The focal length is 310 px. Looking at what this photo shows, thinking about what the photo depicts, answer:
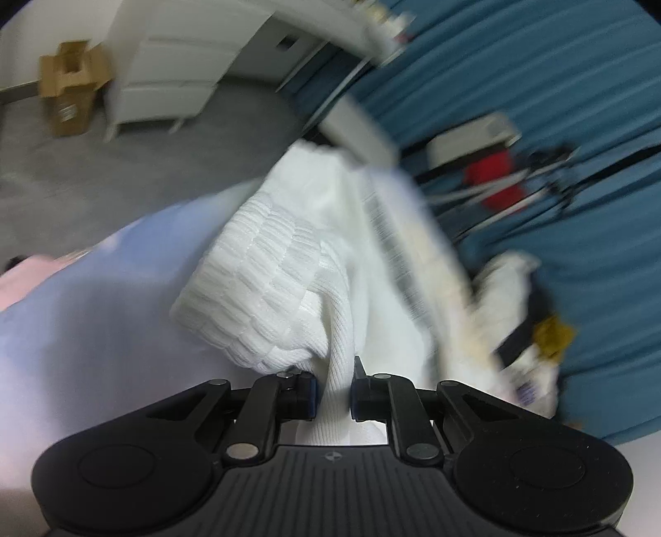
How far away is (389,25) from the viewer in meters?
1.16

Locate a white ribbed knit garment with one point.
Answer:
(288,264)

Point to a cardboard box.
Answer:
(70, 87)

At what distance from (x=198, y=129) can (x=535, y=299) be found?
1.72 metres

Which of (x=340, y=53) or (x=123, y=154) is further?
(x=340, y=53)

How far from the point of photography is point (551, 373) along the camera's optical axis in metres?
1.10

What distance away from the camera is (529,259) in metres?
1.40

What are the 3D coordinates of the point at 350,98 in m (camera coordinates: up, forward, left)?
(1.110, 1.617, -0.090)

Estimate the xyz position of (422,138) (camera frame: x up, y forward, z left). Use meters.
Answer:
(0.796, 1.510, -0.467)

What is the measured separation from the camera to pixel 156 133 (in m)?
1.04

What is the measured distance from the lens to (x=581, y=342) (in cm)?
136.0

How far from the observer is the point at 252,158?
1.37 m

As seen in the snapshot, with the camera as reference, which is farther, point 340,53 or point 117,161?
point 340,53

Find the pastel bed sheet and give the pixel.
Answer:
(82, 321)

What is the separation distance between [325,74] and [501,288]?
1542 mm

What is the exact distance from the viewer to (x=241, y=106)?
144.2 centimetres

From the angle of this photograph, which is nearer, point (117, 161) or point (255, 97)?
point (117, 161)

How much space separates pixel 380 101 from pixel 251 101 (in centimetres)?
71.9

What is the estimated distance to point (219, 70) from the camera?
89.3 cm

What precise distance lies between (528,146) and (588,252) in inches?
24.25
